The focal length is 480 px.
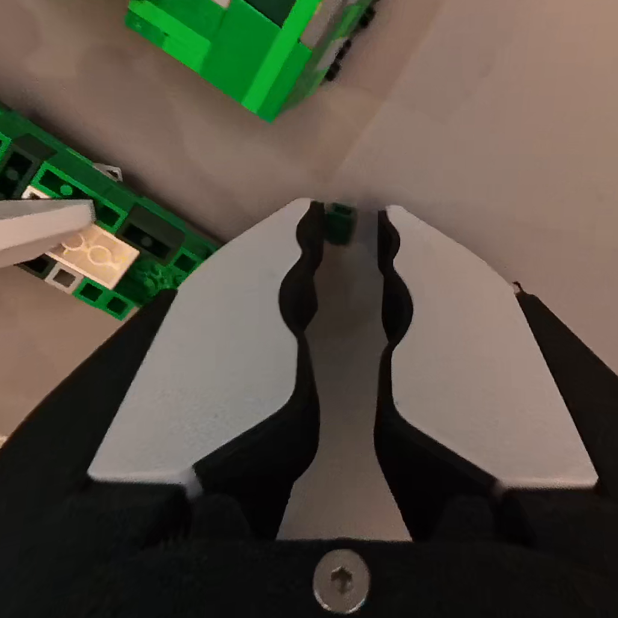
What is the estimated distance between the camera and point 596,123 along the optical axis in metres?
0.116

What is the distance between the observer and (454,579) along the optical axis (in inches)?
2.07

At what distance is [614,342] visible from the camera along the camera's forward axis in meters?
0.153

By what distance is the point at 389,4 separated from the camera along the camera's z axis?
0.112 meters

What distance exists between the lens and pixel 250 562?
0.055 m

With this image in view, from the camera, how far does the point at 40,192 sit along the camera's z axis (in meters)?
0.131

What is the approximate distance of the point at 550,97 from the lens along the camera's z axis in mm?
115

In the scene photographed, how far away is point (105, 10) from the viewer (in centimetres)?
13.1
